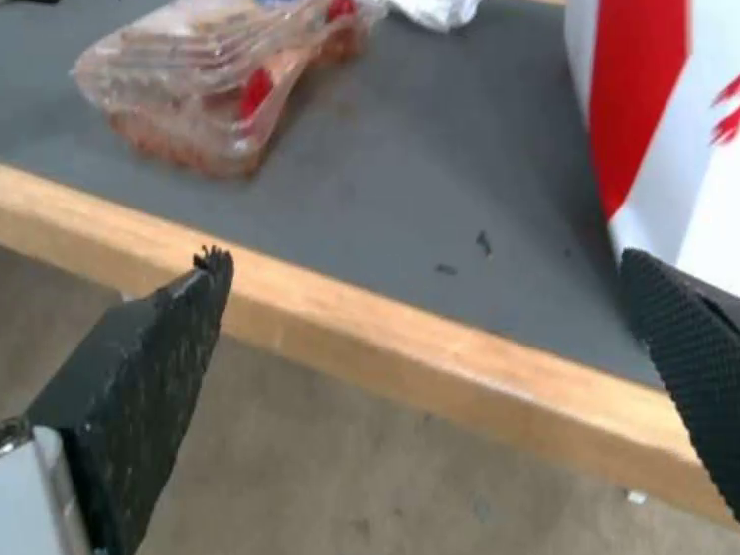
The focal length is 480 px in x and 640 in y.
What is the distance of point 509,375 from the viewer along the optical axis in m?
0.20

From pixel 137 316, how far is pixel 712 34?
187 mm

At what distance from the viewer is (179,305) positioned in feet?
0.35

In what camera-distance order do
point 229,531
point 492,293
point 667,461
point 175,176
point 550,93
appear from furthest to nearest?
1. point 229,531
2. point 550,93
3. point 175,176
4. point 492,293
5. point 667,461

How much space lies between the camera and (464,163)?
28.9cm

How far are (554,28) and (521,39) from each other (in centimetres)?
5.1

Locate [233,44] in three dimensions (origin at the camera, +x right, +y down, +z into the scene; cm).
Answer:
(-7.6, -9.8, 27.3)

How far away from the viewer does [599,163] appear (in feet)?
0.74

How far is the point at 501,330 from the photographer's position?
209 millimetres

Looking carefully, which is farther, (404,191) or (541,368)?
(404,191)

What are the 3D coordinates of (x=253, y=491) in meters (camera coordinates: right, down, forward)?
(-0.240, 0.334, 1.017)

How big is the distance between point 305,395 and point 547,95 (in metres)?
0.91

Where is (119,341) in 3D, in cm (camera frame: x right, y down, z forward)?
(-4.7, 0.9, 9.3)

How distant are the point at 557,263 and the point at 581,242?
2.2cm

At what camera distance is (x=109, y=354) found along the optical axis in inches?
3.53

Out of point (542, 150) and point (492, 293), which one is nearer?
point (492, 293)

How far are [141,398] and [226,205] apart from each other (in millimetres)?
170

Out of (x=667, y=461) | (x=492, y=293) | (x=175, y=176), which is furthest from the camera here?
(x=175, y=176)

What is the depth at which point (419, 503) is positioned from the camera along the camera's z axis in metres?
1.02

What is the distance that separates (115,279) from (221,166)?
0.218ft

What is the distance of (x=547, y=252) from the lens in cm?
24.2

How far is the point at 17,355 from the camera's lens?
1.17 metres

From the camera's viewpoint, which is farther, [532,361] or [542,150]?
[542,150]
